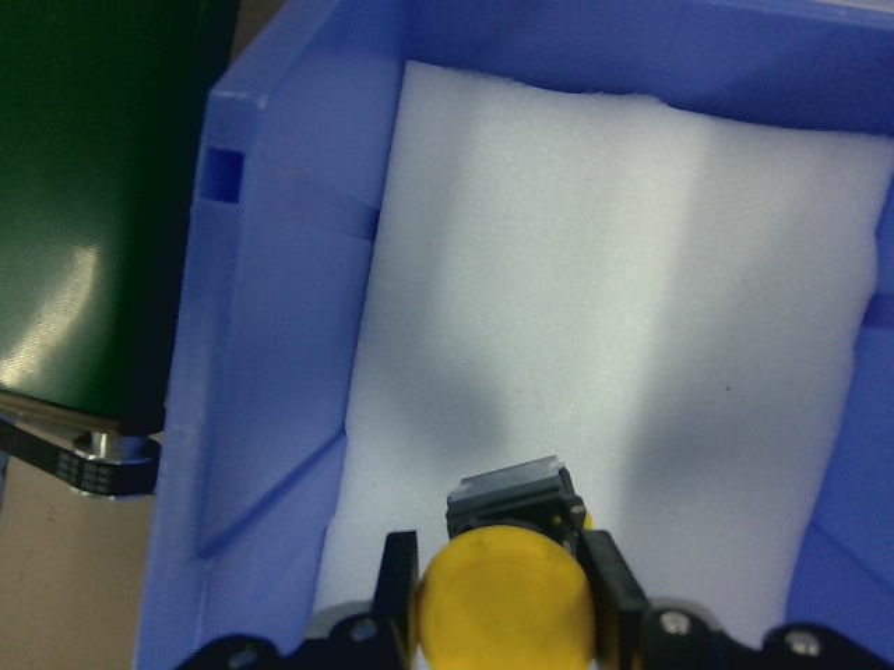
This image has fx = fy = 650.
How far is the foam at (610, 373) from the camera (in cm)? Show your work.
Real size ≈ 16.0 cm
Edges: (362, 331), (840, 412)
Size in pixels = √((840 - 362)² + (412 - 331)²) = 485 px
Distance = focal length × real size / size in pixels = 650 × 16.0 / 485 = 21.4 cm
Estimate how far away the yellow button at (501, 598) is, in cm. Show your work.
Real size ≈ 3.7 cm
Edges: (419, 598), (591, 598)
Size in pixels = 591 - 419 = 172 px
Distance = focal length × real size / size in pixels = 650 × 3.7 / 172 = 14.0 cm
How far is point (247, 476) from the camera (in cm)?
15.3
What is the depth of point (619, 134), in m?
0.217
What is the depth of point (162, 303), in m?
0.206
